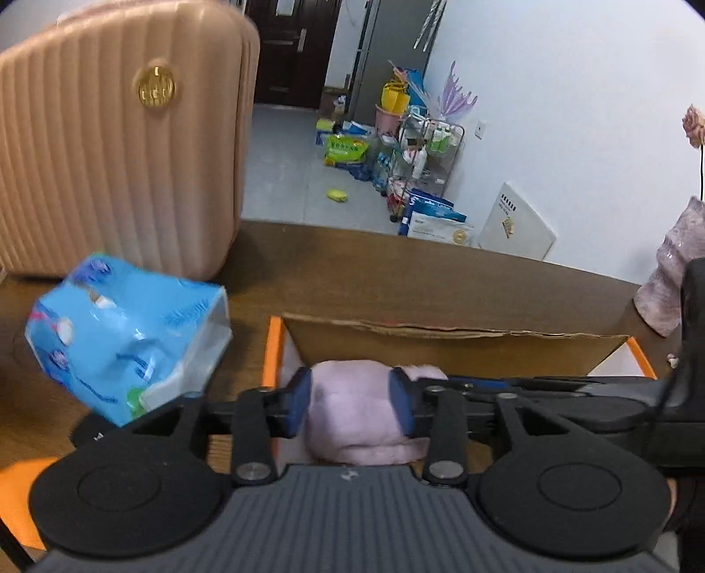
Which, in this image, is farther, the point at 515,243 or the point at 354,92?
the point at 354,92

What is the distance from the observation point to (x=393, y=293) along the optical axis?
32.1cm

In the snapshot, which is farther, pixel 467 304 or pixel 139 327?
pixel 467 304

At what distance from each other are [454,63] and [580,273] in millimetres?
1930

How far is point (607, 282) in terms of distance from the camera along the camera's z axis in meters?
0.468

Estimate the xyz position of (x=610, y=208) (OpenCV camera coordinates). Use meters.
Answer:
(0.751, -0.252, 0.720)

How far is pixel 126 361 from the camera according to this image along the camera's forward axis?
0.152m

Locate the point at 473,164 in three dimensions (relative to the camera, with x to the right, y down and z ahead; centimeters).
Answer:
(61.7, -66.1, 150.3)

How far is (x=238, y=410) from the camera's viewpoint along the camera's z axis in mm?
86

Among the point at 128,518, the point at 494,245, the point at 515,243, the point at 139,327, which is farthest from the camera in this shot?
the point at 494,245

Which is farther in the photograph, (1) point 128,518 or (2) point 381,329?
(2) point 381,329

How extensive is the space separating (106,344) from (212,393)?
3.23 inches

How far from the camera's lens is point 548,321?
1.124ft

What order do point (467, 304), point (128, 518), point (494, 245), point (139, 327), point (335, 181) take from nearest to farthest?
point (128, 518) → point (139, 327) → point (467, 304) → point (494, 245) → point (335, 181)

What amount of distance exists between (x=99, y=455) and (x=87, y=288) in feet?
0.534

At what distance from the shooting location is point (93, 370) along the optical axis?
0.146 m

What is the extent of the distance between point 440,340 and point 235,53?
236mm

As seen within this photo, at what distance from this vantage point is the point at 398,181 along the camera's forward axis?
1911mm

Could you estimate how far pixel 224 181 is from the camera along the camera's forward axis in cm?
22.0

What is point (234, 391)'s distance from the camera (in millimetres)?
211

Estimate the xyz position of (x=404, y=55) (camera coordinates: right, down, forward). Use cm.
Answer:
(40.9, -187.9, 206.7)

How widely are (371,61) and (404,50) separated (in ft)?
0.940

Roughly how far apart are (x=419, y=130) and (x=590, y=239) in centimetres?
115.0
